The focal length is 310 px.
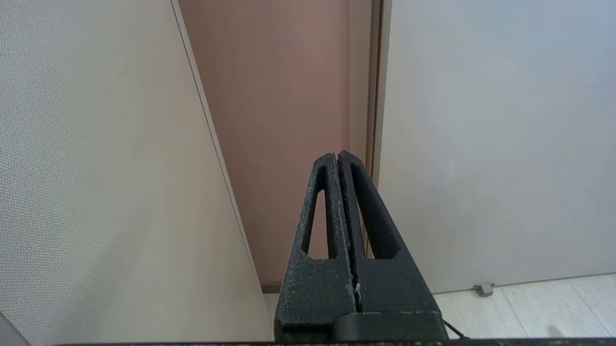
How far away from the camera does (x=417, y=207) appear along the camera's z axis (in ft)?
2.206

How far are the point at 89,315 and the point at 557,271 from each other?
1.049 meters

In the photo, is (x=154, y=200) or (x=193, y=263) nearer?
(x=154, y=200)

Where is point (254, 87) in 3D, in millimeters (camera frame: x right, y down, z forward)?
(-99, -166, 577)

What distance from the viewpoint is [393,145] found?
0.575 meters

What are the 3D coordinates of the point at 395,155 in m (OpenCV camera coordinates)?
(0.163, -0.041, 0.590)

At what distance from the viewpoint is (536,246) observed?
2.531 feet

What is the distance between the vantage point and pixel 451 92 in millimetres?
515

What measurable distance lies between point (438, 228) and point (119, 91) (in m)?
0.669

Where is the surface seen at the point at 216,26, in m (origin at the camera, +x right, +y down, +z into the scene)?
(-0.151, -0.250, 0.513)

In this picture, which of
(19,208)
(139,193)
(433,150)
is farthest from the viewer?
(433,150)

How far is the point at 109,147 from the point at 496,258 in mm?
875

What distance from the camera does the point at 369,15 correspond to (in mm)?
474

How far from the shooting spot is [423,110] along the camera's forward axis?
53.5 centimetres

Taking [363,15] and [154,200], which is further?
[363,15]

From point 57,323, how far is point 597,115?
780 mm

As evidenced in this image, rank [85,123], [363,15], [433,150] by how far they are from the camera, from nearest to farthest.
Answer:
[85,123]
[363,15]
[433,150]

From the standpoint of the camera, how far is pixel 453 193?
0.652 metres

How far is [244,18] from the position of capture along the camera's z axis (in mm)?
507

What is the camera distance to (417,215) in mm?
687

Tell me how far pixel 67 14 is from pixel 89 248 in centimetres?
16.5

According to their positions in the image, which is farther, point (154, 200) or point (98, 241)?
point (154, 200)

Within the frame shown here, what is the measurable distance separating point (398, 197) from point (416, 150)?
11.8 centimetres
